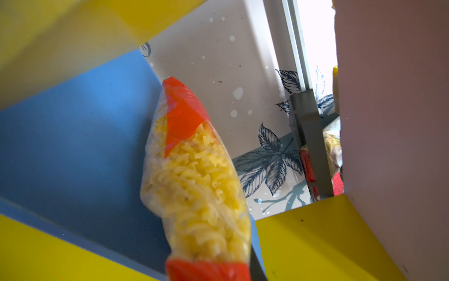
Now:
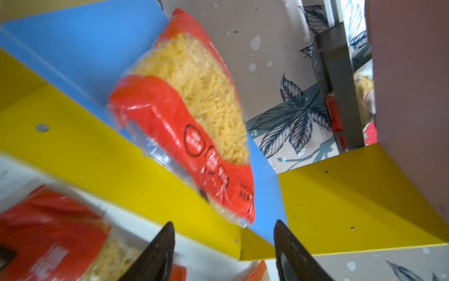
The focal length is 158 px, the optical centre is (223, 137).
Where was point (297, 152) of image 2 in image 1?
[272, 193]
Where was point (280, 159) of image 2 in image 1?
[256, 200]
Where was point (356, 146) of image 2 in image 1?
[327, 196]
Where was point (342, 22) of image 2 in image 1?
[311, 89]
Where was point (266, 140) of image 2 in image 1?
[244, 180]
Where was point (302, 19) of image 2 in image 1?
[278, 79]
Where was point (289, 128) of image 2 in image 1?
[265, 171]
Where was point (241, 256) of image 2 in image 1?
out of view
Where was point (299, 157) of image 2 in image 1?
[274, 198]
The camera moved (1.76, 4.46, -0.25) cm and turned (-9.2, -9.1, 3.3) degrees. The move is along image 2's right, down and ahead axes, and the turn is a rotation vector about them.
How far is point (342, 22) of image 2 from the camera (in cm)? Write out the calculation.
Match in image 1: (311, 89)
Lens distortion: small, but non-square pixels can throw off triangulation
Depth by eye ≈ 34.1 cm
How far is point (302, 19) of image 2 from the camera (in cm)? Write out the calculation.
Match in image 1: (278, 79)
Lens distortion: small, but non-square pixels can throw off triangulation
Depth by eye ≈ 39.9 cm
